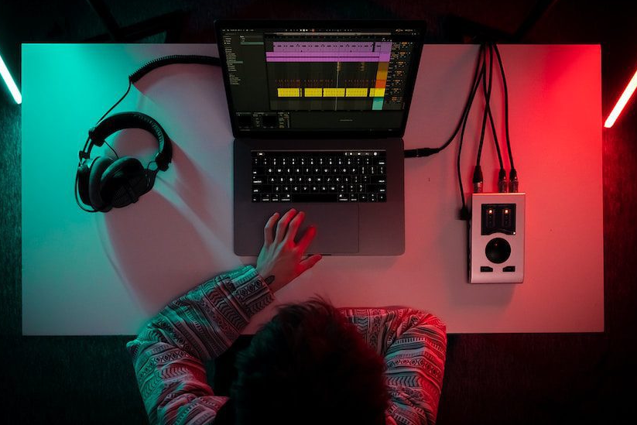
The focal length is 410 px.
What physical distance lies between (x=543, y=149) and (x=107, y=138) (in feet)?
3.40

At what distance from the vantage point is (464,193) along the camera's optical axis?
978 mm

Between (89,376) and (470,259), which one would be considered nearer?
(470,259)

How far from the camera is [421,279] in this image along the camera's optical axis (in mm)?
970

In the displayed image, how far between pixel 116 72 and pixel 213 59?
232 mm

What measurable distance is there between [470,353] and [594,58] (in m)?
1.01

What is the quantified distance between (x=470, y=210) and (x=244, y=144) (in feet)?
1.79

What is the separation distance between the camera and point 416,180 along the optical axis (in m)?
0.98

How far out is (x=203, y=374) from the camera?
2.98 feet

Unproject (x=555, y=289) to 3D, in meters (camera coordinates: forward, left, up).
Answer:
(0.97, -0.56, -0.18)

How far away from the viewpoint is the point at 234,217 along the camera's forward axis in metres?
0.95

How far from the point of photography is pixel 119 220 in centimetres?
95

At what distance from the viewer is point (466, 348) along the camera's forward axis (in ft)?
4.84

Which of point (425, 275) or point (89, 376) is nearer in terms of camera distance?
point (425, 275)

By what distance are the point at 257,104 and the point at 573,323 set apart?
894mm

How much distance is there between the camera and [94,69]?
962mm

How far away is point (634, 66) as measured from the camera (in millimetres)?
1460

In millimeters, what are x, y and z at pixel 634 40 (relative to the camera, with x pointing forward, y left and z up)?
(1466, -1124, 612)

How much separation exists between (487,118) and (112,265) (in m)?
0.96

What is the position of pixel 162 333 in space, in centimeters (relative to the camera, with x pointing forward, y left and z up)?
(89, 34, -26)
